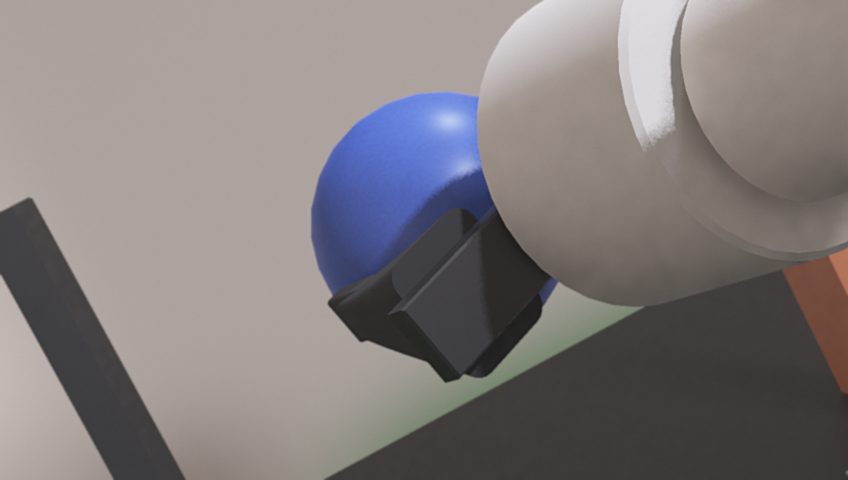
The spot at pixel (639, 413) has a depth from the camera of 4.011 m.
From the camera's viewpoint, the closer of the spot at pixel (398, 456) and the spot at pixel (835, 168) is the spot at pixel (835, 168).
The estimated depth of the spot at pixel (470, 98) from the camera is 0.376 m.
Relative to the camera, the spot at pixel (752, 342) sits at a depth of 4.109 m.
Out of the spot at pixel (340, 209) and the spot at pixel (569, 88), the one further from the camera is the spot at pixel (340, 209).
